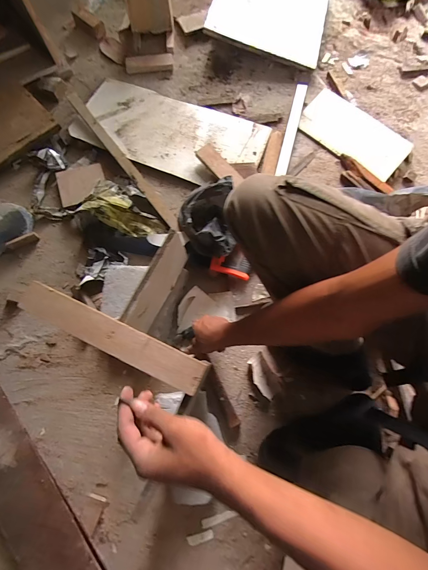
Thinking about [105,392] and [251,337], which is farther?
[105,392]

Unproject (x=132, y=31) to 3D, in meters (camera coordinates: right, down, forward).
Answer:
(-0.268, -0.837, 0.911)

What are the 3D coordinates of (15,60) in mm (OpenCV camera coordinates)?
(-558, -632, 776)

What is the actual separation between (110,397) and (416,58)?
5.038 ft

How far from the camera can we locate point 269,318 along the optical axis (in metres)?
0.411

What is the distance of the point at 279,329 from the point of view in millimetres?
414

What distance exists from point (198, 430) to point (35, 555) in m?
0.552

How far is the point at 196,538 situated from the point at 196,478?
1.546 ft

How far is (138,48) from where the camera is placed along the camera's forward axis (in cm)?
93.0

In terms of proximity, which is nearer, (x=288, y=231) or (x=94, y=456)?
(x=288, y=231)

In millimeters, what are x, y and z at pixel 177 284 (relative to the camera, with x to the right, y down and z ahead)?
(-88, -1, 659)

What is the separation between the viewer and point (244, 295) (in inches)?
27.54

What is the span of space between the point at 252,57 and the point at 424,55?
2.319ft

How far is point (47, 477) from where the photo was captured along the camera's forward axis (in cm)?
57.1

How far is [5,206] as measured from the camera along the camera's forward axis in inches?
26.87

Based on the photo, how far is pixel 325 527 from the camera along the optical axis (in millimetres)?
244

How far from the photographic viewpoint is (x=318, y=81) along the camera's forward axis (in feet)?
2.981

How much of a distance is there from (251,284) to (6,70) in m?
0.899

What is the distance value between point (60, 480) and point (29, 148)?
2.830 ft

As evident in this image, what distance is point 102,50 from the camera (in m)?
0.912

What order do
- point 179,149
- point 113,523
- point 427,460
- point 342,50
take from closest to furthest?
point 427,460
point 113,523
point 179,149
point 342,50

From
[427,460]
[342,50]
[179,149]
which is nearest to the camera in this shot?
[427,460]

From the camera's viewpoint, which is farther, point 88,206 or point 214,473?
point 88,206
